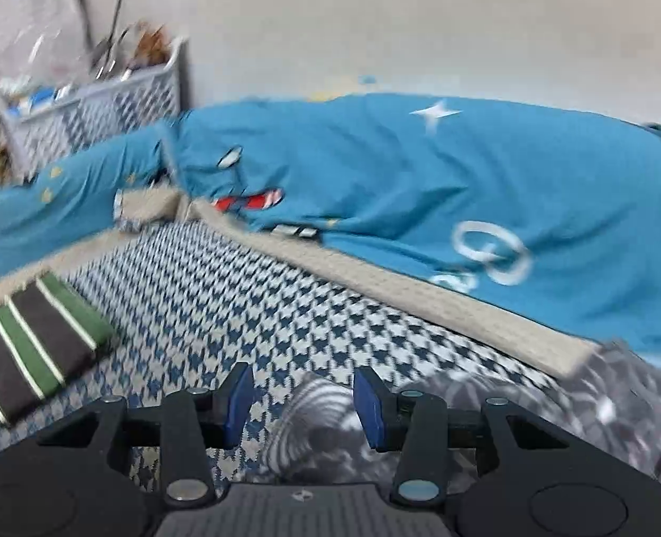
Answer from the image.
**Work out how far the point at (245, 7) is from the camera's viewpoint. A rough figure will do.**
About 21 inches.

**For the point at (277, 349) and the point at (92, 124), which is farther from the camera?**
The point at (92, 124) is further.

**Less than 6.8 inches from the camera: is that where the folded striped garment at (35, 338) is?**
nope

